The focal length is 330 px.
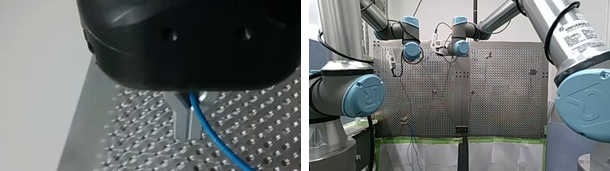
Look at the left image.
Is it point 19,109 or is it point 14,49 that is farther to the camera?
point 14,49

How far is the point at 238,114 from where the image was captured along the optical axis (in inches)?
16.01

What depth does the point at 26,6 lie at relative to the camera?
58.2 centimetres

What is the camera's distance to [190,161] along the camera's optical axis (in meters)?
0.385

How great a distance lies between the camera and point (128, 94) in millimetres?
449

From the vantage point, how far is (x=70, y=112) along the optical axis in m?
0.453

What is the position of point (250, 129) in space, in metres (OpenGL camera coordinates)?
(0.121, -0.054, -0.396)

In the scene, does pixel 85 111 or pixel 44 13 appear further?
pixel 44 13

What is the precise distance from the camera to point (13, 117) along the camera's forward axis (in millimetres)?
462

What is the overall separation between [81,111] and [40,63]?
0.114 metres

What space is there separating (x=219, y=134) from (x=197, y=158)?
41 millimetres

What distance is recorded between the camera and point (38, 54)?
0.519 metres

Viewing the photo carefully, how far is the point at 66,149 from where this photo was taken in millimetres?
423

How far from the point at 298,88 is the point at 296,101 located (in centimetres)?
1.9

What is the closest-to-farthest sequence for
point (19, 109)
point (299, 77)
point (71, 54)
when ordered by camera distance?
point (299, 77)
point (19, 109)
point (71, 54)

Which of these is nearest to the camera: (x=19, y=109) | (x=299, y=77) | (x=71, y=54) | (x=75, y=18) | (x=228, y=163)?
(x=228, y=163)

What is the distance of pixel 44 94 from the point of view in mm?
477

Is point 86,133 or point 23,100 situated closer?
point 86,133

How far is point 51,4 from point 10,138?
0.245 metres

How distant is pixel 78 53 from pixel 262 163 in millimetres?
307

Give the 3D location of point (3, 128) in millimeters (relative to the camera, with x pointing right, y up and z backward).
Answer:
(-199, -60, -455)

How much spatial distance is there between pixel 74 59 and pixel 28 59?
0.073 meters

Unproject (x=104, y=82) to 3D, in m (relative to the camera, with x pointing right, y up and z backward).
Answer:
(-0.064, 0.004, -0.465)
